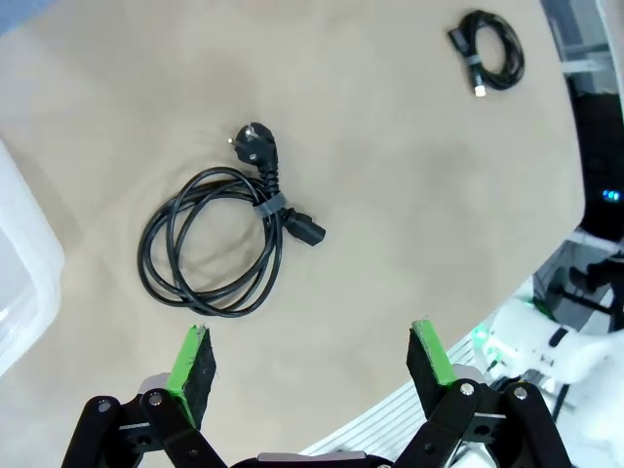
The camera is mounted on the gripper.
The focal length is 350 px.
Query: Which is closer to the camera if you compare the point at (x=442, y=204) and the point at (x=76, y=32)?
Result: the point at (x=76, y=32)
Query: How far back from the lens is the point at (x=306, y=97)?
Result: 331mm
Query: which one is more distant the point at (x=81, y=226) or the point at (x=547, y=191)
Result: the point at (x=547, y=191)
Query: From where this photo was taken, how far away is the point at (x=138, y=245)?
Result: 296mm
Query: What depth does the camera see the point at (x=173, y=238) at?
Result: 278mm
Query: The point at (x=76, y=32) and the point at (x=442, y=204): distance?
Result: 450mm
